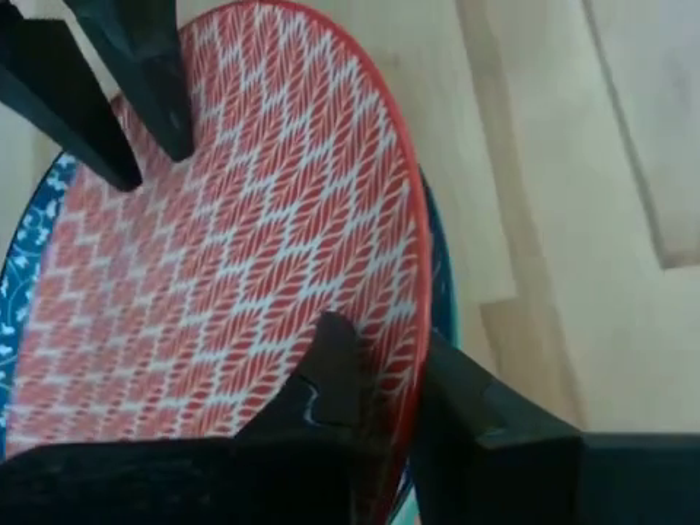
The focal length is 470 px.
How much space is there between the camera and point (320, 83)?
12.1cm

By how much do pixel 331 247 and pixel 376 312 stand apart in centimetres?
2.4

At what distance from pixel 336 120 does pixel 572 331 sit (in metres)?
0.100

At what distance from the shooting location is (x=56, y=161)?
0.204 m

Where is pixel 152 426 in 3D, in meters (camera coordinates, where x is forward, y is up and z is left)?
(0.148, -0.051, 0.062)

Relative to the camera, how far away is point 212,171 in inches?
6.04

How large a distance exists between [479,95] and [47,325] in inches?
7.57

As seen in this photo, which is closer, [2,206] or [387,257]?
[387,257]

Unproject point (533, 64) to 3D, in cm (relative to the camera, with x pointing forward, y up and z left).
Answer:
(17.1, 7.2, -6.7)

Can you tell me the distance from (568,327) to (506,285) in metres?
0.023

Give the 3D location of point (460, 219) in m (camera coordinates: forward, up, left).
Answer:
(0.170, 0.015, -0.040)

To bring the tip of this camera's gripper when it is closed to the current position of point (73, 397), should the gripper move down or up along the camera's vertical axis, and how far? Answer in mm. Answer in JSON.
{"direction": "down", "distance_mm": 32}

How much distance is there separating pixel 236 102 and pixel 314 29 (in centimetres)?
3.7

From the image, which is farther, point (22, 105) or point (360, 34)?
point (360, 34)

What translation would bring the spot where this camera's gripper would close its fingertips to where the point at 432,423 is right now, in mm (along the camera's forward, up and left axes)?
(-36, -7, -2)

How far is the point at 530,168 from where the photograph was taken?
0.539ft

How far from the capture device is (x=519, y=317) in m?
0.157

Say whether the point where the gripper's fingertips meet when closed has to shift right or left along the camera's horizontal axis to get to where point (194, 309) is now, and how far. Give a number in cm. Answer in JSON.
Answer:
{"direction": "left", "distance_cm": 6.0}

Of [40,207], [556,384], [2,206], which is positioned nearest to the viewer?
[556,384]

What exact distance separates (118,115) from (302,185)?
105 millimetres

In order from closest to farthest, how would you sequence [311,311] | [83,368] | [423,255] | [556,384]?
[423,255]
[311,311]
[556,384]
[83,368]

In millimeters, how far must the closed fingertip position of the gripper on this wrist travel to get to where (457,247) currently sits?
70

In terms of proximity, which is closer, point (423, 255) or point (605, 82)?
point (423, 255)

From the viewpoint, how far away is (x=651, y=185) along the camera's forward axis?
0.149m

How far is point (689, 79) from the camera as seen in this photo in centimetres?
15.1

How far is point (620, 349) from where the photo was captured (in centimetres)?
14.4

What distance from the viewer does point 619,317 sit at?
0.146 meters
